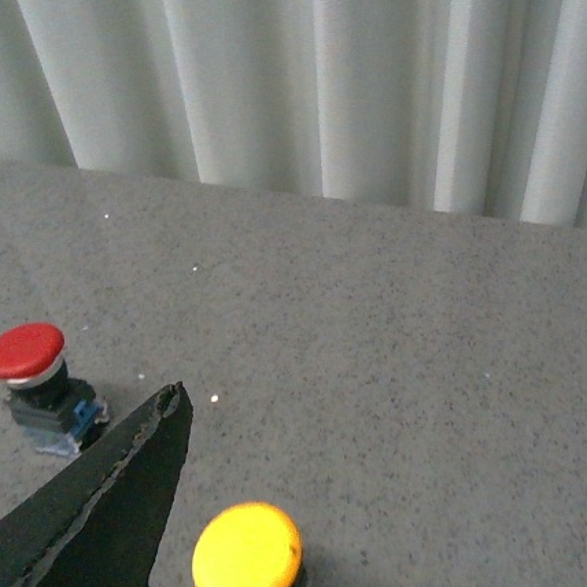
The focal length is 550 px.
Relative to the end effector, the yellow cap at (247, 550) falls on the left.
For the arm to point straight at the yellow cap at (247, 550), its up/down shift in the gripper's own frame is 4.5 inches down.
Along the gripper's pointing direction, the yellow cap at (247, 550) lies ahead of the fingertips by 1.7 inches.
